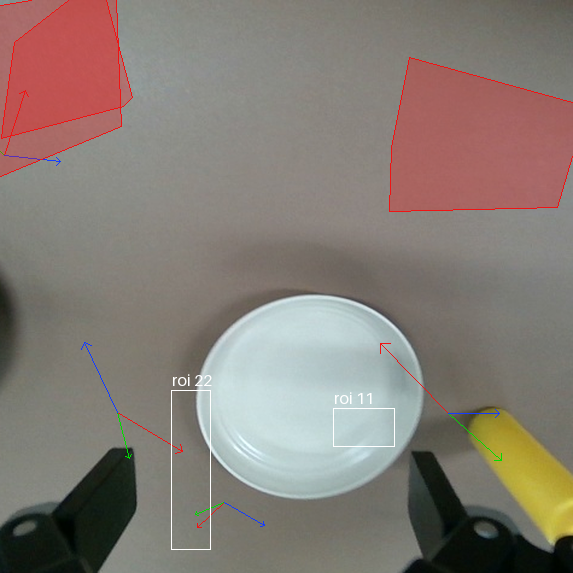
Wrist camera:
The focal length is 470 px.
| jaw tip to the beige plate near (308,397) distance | 269 mm |
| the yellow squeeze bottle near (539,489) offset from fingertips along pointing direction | 181 mm |
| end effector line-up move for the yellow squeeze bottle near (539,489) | right 192 mm and down 116 mm |
